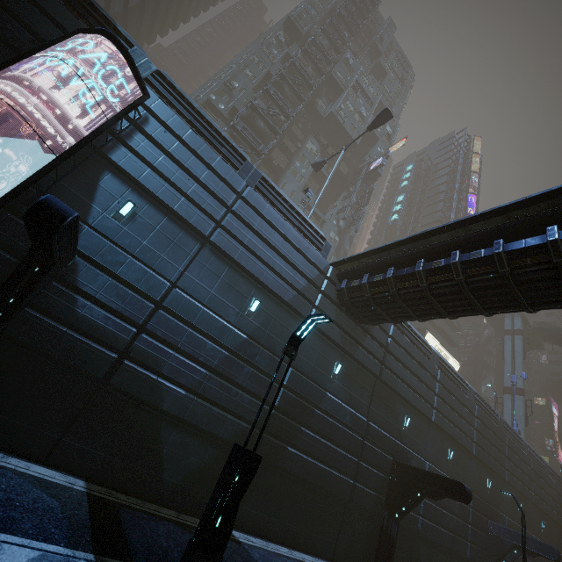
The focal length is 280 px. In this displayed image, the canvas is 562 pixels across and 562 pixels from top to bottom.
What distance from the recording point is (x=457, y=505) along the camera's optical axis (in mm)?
17953

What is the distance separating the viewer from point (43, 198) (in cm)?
539

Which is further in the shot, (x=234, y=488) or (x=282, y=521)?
(x=282, y=521)

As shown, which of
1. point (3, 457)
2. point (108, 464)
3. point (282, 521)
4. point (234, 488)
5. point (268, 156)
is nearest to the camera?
point (234, 488)

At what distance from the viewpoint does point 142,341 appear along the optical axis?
9.16 meters

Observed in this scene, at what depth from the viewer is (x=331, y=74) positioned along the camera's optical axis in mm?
40125

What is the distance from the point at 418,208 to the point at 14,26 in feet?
203

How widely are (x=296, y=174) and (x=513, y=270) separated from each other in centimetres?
3078

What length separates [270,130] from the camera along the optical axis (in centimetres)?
3181

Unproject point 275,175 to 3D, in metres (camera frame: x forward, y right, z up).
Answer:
(34.75, -0.71, 13.09)

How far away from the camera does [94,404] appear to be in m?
8.28

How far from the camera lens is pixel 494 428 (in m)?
23.4

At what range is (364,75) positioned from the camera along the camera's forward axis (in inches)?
1807

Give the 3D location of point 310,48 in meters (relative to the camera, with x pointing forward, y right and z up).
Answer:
(43.84, 4.59, 36.24)

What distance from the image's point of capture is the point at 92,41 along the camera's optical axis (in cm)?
1007

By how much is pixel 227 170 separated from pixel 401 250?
8.60 meters

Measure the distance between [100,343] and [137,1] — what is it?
41.9m

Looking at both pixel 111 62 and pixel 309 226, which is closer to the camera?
pixel 111 62

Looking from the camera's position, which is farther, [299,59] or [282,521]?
[299,59]

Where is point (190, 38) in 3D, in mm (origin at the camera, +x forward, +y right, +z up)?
(70562, -22602, 60970)

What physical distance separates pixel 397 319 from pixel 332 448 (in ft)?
22.2

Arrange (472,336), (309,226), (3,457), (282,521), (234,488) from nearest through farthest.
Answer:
(234,488) → (3,457) → (282,521) → (309,226) → (472,336)

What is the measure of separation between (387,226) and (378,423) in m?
51.8
